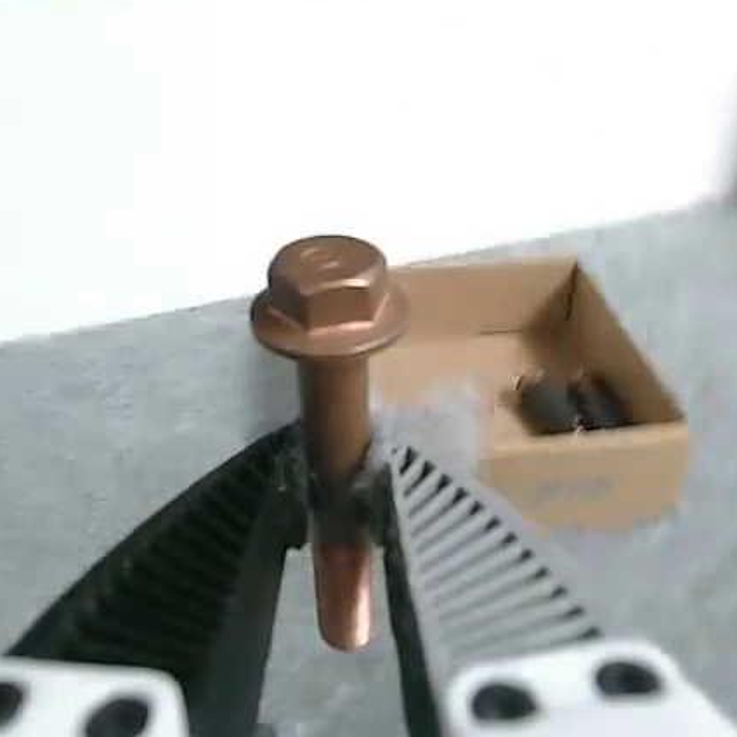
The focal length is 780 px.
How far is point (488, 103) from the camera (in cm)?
50.3
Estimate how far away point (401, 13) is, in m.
0.455
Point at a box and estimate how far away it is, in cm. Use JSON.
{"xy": [488, 325], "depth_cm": 45.5}
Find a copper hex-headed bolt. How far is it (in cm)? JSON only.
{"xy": [330, 307], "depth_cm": 9.9}
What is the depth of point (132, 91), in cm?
42.4
